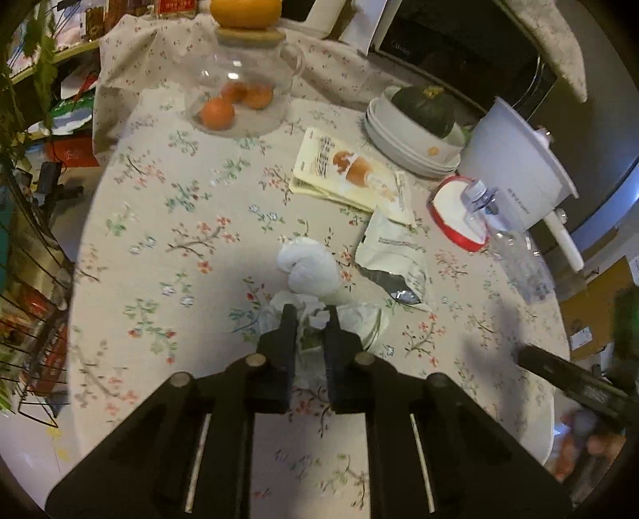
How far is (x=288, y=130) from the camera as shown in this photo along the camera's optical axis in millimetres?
293

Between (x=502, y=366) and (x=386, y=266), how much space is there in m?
0.21

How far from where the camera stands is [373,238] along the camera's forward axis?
0.701 ft

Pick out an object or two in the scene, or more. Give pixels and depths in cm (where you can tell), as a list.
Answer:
- floral tablecloth [179,248]: 17.3 cm
- white pot [514,167]
- red-rimmed dish [455,211]: 30.2 cm
- wire rack [31,279]
- snack packet [347,171]: 24.9 cm
- crumpled white tissue [306,271]: 17.2 cm

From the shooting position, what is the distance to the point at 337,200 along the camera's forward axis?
0.822 ft

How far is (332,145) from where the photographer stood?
0.26 metres

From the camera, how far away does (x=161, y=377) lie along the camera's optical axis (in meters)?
0.12

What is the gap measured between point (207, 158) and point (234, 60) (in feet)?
0.37

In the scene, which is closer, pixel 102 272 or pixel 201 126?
pixel 102 272

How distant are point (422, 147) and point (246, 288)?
0.909 feet

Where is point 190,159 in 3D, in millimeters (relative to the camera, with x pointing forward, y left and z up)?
(220, 122, 95)

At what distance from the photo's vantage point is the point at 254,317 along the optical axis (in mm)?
166

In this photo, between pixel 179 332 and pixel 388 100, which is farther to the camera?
pixel 388 100

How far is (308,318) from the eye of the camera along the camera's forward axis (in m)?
0.12

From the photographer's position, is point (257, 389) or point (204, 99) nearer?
point (257, 389)

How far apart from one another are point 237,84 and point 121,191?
0.559ft

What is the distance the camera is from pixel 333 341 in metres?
0.09

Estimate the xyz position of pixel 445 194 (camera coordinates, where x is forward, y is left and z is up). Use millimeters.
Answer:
(295, -188, 79)
